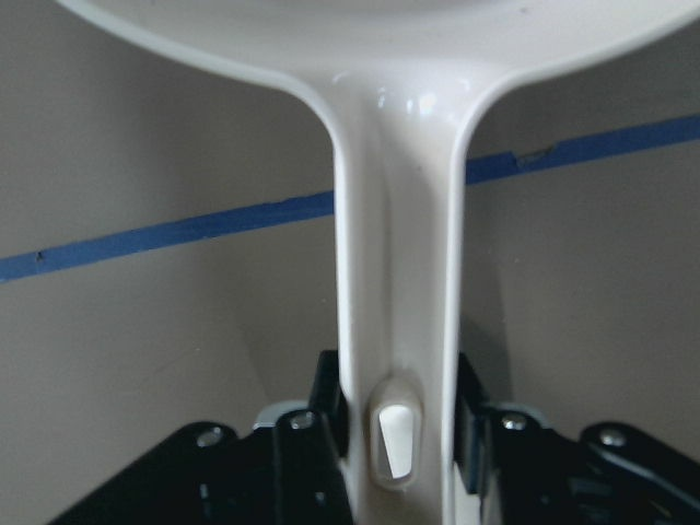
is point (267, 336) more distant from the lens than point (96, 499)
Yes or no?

yes

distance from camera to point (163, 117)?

7.1 inches

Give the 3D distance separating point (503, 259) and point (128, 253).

5.9 inches

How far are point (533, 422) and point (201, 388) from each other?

6.3 inches

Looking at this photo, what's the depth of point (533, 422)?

4.2 inches

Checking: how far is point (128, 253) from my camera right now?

7.9 inches

